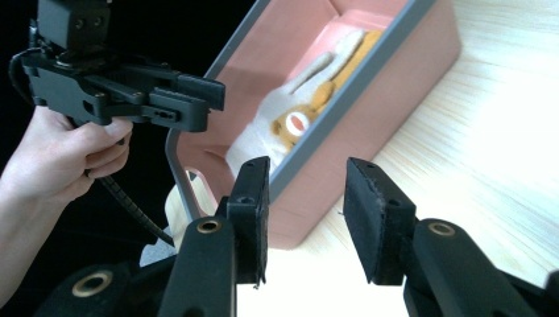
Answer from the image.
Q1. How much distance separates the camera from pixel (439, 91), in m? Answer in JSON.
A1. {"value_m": 0.232}

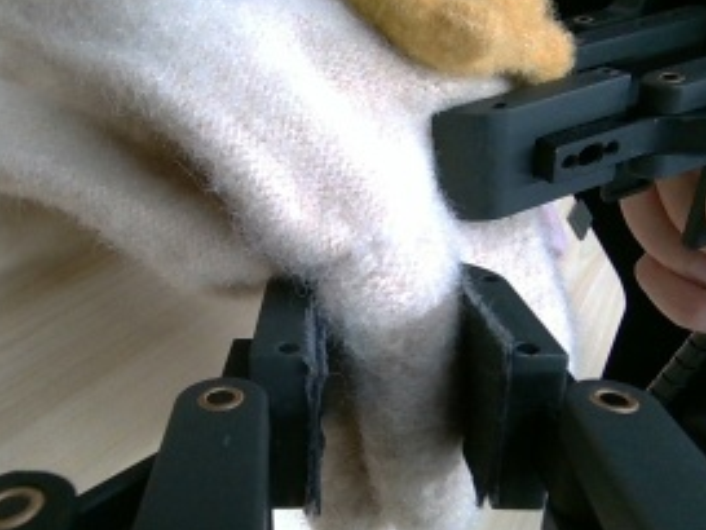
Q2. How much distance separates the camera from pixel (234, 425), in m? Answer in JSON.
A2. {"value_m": 0.061}

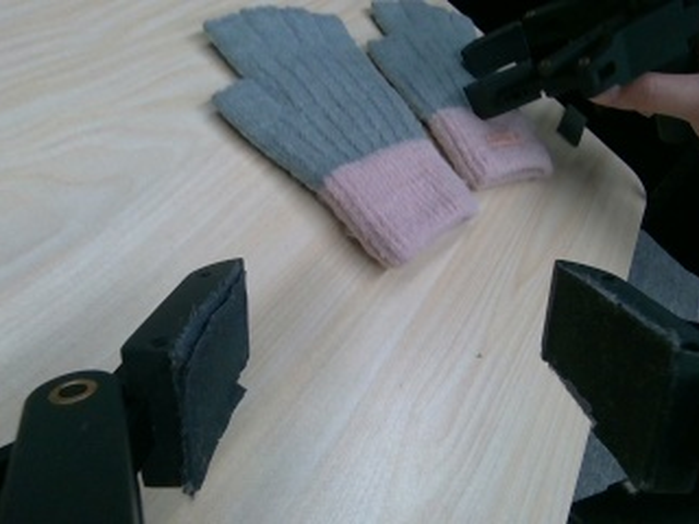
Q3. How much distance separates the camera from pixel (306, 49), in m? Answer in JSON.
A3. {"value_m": 0.257}

